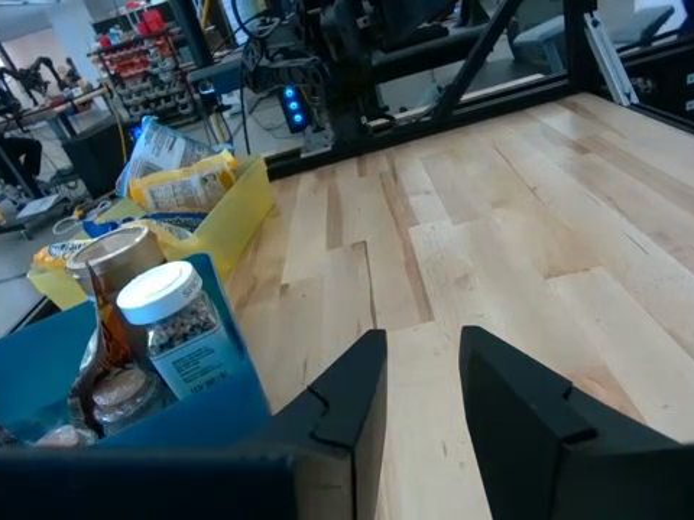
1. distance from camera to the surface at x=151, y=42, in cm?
515.1
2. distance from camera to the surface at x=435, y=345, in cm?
31.9
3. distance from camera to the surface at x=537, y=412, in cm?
6.4
